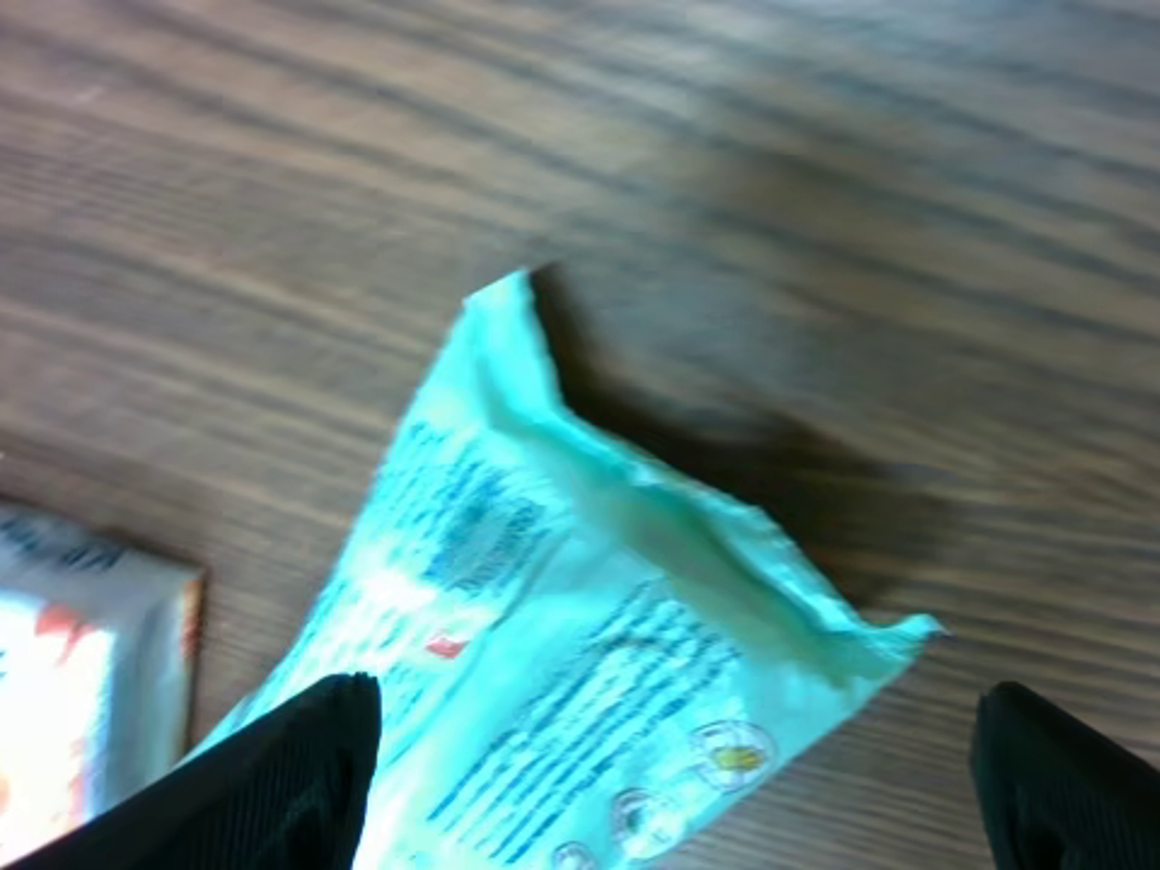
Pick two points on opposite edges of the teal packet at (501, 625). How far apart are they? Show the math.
True size: about 6.9 cm
Opposite edges: (364, 509), (722, 811)
Apparent size = sqrt((722 - 364)^2 + (811 - 509)^2) = 468 px
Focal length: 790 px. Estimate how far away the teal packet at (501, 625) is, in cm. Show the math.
Depth = focal length * true size / apparent size = 790 * 6.9 / 468 = 11.6 cm
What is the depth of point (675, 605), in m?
0.11
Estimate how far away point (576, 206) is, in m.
0.12
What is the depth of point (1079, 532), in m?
0.12
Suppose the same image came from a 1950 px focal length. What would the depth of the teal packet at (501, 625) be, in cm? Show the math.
Depth = focal length * true size / apparent size = 1950 * 6.9 / 468 = 28.8 cm
